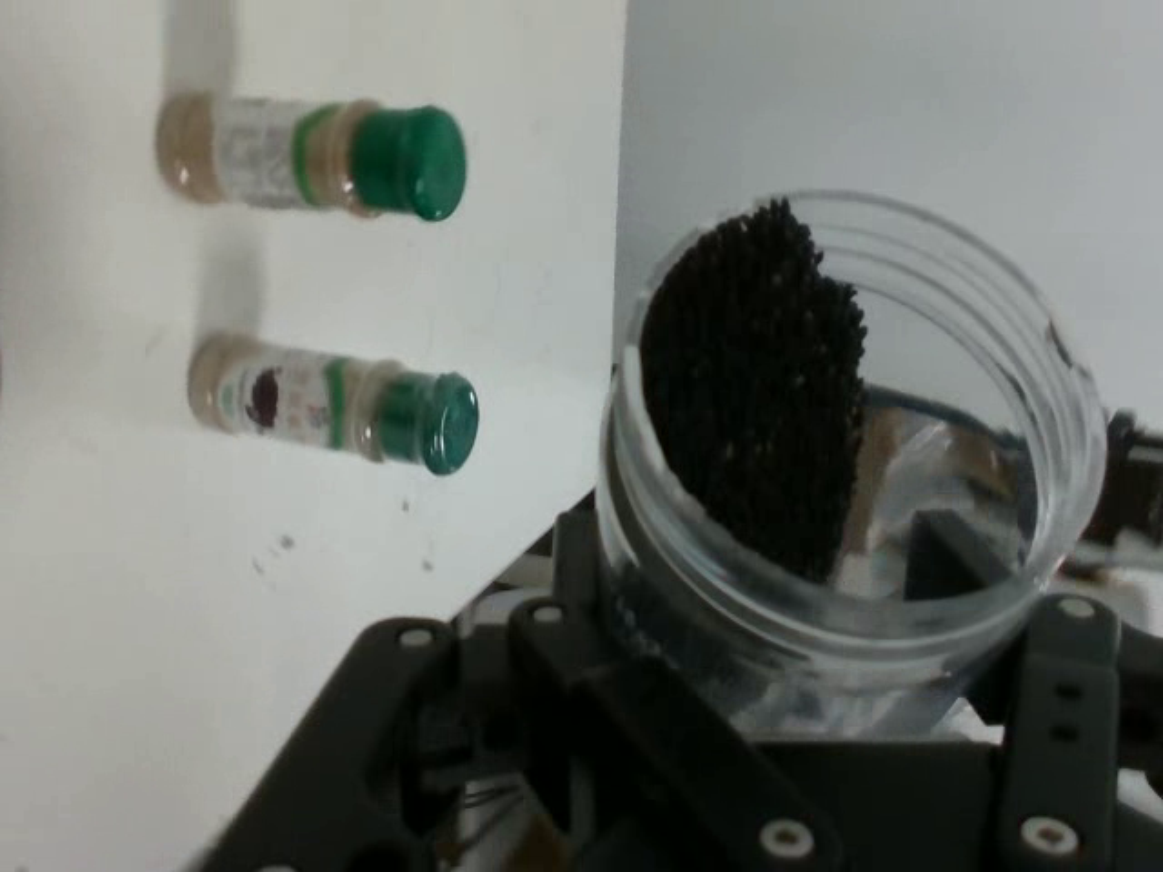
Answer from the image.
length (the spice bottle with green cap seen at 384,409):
11cm
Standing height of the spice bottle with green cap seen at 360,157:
10cm
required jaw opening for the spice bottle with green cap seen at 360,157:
3cm
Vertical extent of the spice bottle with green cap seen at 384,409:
10cm
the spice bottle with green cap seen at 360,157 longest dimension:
11cm
